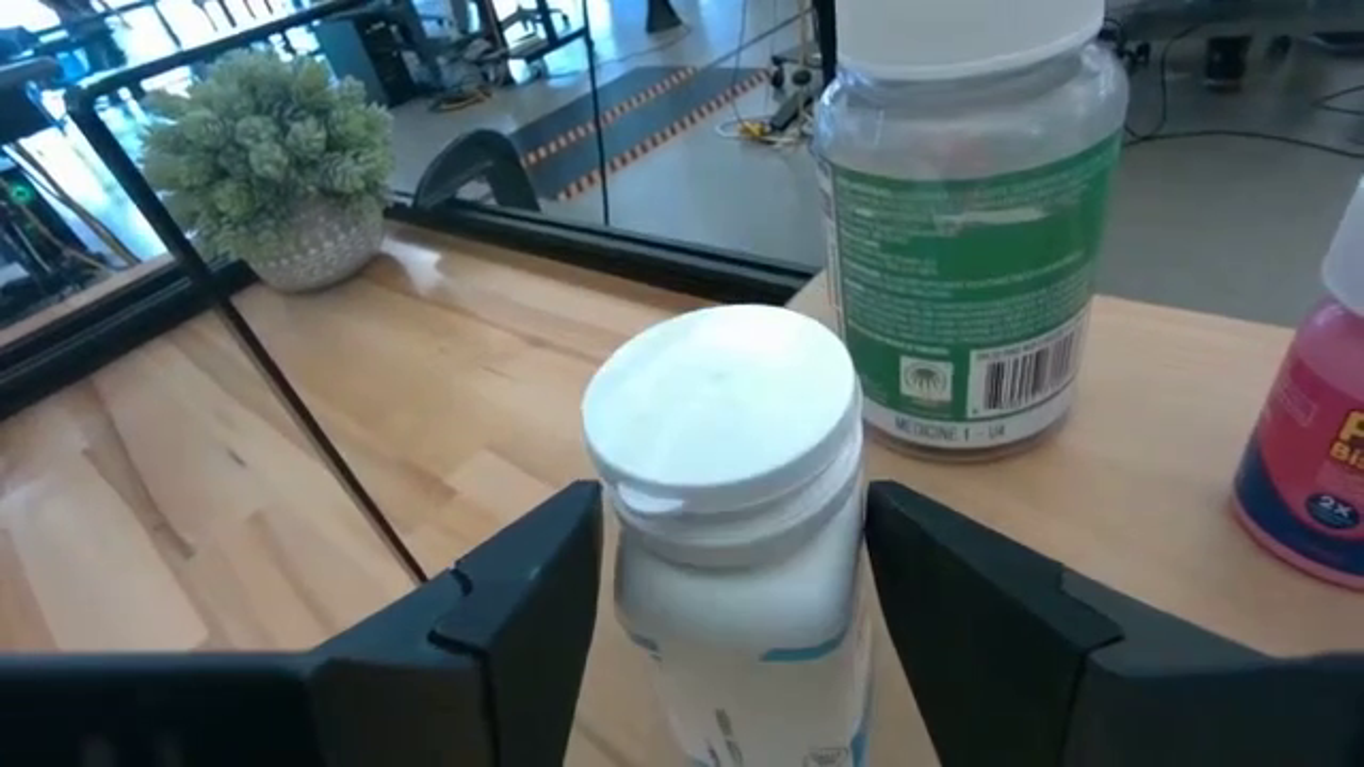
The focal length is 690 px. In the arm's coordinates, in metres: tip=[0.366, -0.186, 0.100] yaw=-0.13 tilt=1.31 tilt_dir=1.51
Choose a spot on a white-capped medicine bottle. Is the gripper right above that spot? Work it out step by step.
White-capped medicine bottle: at (736, 491)
Spot straight below the gripper: (743, 504)
Gap right in the image ~ 0.001 m
Gap up in the image ~ -0.017 m
Image right, in the arm's axes = (cos(yaw), sin(yaw)) = (cos(-0.13), sin(-0.13)) = (0.992, -0.130)
Image up, in the arm's axes = (-sin(yaw), cos(yaw)) = (0.130, 0.992)
Move = gap right * image right + gap up * image up = 0.001 * (0.992, -0.130) + (-0.017) * (0.130, 0.992) = (-0.001, -0.017) m
Goal = tip + move = (0.366, -0.186) + (-0.001, -0.017) = (0.365, -0.203) m
Distance to move = sqrt((-0.001)**2 + (-0.017)**2) = 0.017 m
Lined up (within 0.02 m)? 0.017 < 0.02, so yes
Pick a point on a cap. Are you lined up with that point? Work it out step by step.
Cap: at (721, 401)
Spot straight below the gripper: (743, 504)
Gap right in the image ~ 0.001 m
Gap up in the image ~ -0.003 m
Image right, in the arm's axes = (cos(yaw), sin(yaw)) = (cos(-0.13), sin(-0.13)) = (0.992, -0.130)
Image up, in the arm's axes = (-sin(yaw), cos(yaw)) = (0.130, 0.992)
Move = gap right * image right + gap up * image up = 0.001 * (0.992, -0.130) + (-0.003) * (0.130, 0.992) = (0.001, -0.003) m
Goal = tip + move = (0.366, -0.186) + (0.001, -0.003) = (0.367, -0.189) m
Distance to move = sqrt(0.001**2 + (-0.003)**2) = 0.003 m
Lined up (within 0.02 m)? 0.003 < 0.02, so yes
